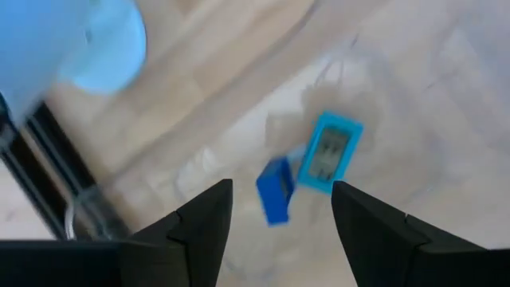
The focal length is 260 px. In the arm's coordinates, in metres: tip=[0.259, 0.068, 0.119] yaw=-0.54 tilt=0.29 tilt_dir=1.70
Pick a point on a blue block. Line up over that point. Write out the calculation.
Blue block: pixel (275, 182)
Spot straight below the gripper: (294, 149)
Offset right in the picture ≈ -0.010 m
Offset up in the picture ≈ -0.014 m
Picture right, in the arm's axes = (cos(yaw), sin(yaw)) = (cos(-0.54), sin(-0.54)) = (0.858, -0.514)
Picture up, in the arm's axes = (-sin(yaw), cos(yaw)) = (0.514, 0.858)
Move = offset right × picture right + offset up × picture up = -0.010 × (0.858, -0.514) + (-0.014) × (0.514, 0.858) = (-0.016, -0.007) m
Target = tip + move = (0.259, 0.068) + (-0.016, -0.007) = (0.243, 0.061) m
Distance to move = √((-0.016)² + (-0.007)²) = 0.017 m
Lined up to begin with (within 0.02 m)? 0.017 < 0.02, so yes
